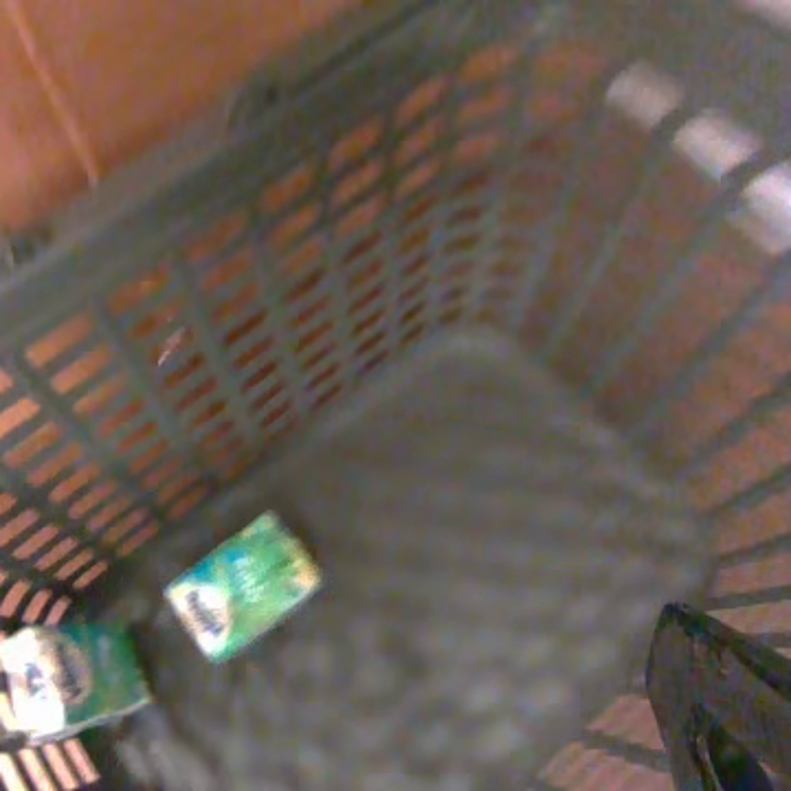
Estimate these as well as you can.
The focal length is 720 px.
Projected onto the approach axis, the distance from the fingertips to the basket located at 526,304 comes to 0.357 m.
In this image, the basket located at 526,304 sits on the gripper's right.
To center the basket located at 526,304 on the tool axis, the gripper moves 0.141 m to the right and 0.072 m down.
